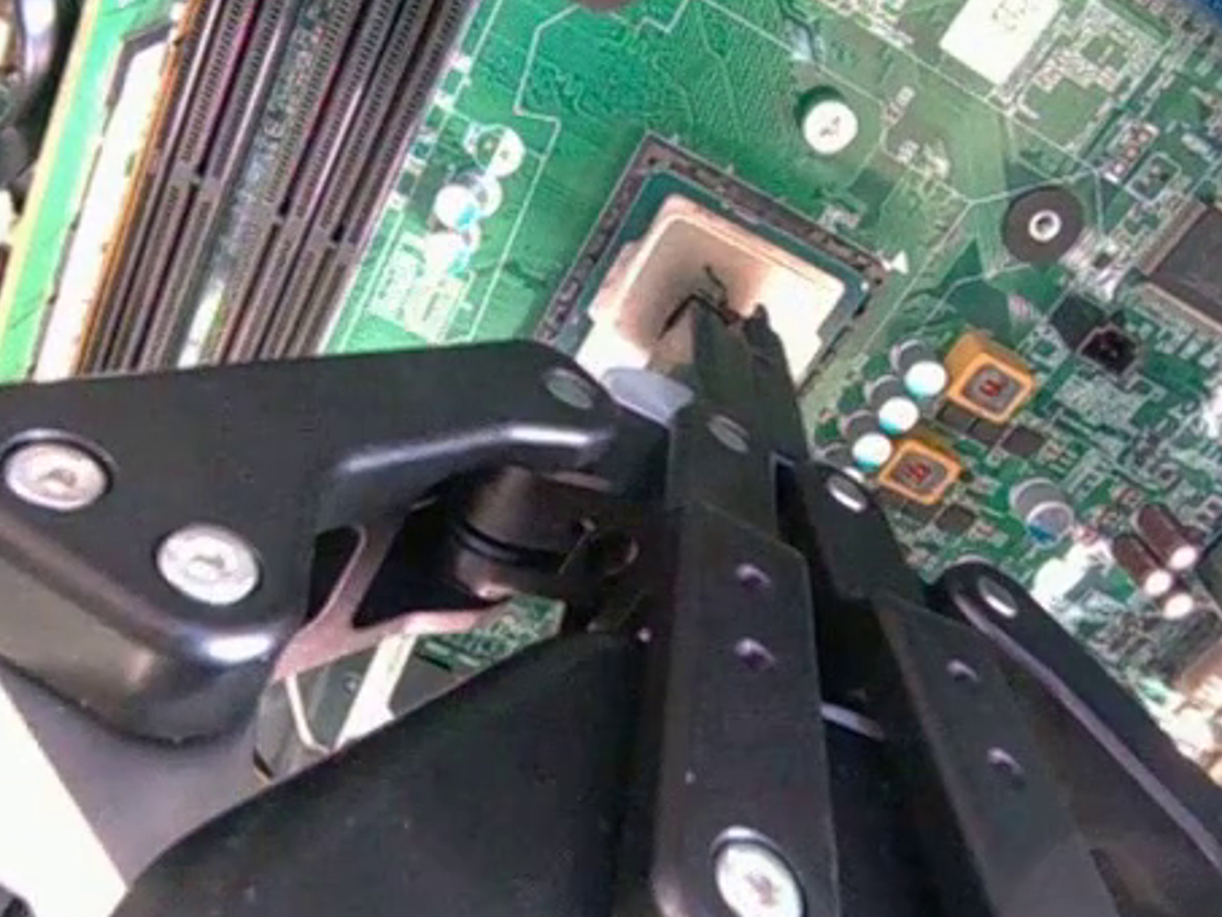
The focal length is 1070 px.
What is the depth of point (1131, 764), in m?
0.10
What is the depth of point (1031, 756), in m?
0.09
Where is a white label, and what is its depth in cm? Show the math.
Location: (1010, 9)
Opposite edges: (969, 2), (1031, 45)
Span in pixels = √((1031 − 969)² + (45 − 2)²) = 75 px
True span ≈ 1.1 cm
Distance from the camera = focal length × true span ÷ span in pixels = 1070 × 1.1 ÷ 75 = 15.7 cm
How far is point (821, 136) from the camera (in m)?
0.15
